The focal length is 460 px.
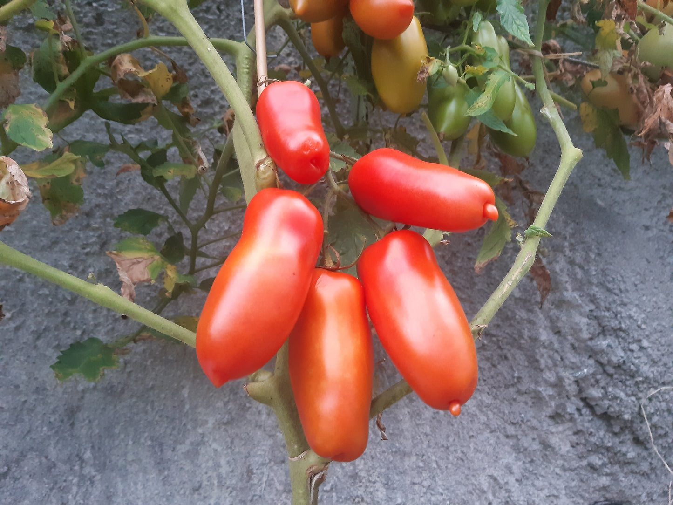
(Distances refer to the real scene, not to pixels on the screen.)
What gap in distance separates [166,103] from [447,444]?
648 millimetres

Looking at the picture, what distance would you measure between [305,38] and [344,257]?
1.24 ft

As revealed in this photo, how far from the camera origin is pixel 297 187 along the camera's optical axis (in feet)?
2.13

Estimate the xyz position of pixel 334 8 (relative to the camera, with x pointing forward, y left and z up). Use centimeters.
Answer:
(42, 0, 22)

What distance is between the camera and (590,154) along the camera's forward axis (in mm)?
734

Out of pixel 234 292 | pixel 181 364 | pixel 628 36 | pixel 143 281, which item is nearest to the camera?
pixel 234 292

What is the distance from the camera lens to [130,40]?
2.08 feet

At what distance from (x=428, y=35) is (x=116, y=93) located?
38 centimetres

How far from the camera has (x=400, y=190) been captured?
0.31m

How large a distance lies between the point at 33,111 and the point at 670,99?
0.61m

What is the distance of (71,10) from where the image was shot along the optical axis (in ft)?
1.72

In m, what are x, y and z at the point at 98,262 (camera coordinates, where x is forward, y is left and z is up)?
(0.62, 0.32, -0.01)

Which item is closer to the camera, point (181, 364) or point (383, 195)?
point (383, 195)

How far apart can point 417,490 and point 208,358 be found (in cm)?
49

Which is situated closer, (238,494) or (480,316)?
(480,316)

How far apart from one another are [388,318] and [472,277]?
1.44 feet

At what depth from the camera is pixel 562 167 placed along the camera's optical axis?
44 centimetres

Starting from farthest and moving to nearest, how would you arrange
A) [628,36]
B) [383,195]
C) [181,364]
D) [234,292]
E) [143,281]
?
[181,364] → [628,36] → [143,281] → [383,195] → [234,292]

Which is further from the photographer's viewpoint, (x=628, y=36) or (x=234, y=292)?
(x=628, y=36)

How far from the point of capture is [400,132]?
1.74ft

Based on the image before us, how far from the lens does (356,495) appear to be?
60 centimetres

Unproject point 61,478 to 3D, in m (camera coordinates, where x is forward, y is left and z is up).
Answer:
(0.57, 0.35, -0.28)

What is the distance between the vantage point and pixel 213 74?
1.18 feet
